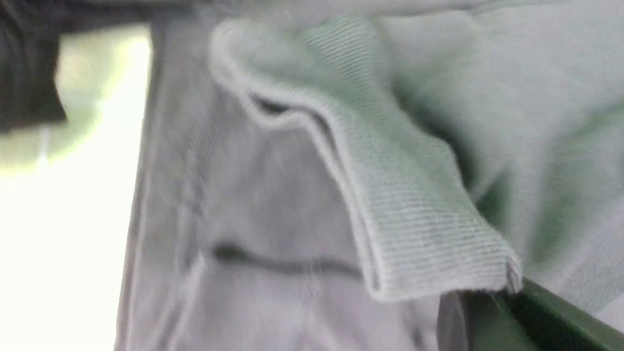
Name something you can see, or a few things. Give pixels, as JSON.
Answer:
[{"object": "ribbed cuff", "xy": [387, 196]}]

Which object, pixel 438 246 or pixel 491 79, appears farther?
pixel 491 79

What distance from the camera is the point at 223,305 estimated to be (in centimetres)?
19.1

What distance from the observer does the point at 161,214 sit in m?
0.182

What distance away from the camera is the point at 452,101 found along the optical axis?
19.7cm

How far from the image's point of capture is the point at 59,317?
0.178 m

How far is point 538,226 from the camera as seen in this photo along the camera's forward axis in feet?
0.696

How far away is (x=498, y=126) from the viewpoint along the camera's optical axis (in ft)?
0.660

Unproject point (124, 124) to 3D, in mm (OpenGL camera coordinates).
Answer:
(-67, 18, -174)

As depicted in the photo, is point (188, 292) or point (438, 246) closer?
point (438, 246)

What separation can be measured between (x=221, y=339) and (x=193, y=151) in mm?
76

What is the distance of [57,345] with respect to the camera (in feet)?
0.588

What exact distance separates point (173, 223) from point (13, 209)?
0.054 meters

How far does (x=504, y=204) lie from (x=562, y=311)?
122 mm

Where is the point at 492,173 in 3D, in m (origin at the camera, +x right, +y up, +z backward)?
(0.075, 0.001, -0.203)

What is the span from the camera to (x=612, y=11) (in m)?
0.219

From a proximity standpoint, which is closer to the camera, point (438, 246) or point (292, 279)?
point (438, 246)
